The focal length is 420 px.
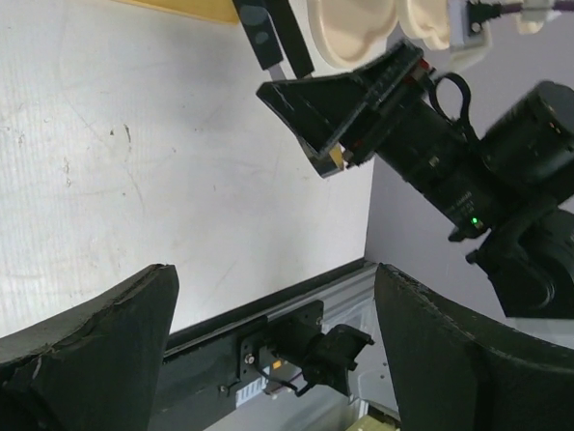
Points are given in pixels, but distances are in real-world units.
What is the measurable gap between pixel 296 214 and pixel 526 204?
359mm

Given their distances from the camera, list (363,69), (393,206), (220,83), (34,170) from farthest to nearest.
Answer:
(393,206), (220,83), (34,170), (363,69)

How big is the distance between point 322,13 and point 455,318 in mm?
552

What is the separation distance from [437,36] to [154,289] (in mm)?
555

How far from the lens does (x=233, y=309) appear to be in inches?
22.30

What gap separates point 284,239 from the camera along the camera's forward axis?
615 mm

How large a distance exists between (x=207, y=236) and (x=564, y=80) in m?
0.562

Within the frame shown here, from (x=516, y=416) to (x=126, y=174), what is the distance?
0.404 metres

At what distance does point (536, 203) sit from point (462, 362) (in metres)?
0.269

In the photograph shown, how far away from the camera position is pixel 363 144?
1.083 ft

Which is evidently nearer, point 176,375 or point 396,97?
point 396,97

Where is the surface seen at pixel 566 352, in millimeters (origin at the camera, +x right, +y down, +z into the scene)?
(49, 24, 73)

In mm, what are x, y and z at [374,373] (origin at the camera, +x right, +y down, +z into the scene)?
(110, 197, 522)

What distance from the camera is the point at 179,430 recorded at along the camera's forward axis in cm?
53.2

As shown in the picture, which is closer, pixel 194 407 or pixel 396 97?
pixel 396 97

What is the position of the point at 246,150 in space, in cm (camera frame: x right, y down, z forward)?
(-5.1, -8.1, 52.5)

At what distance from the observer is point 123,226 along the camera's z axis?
0.418 meters

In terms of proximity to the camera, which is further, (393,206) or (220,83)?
(393,206)

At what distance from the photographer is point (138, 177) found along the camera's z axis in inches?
16.55

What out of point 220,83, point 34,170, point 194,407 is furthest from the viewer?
point 194,407

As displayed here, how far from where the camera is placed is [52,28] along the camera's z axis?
33.6cm

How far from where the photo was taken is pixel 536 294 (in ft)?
0.997

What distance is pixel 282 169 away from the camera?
0.583 meters
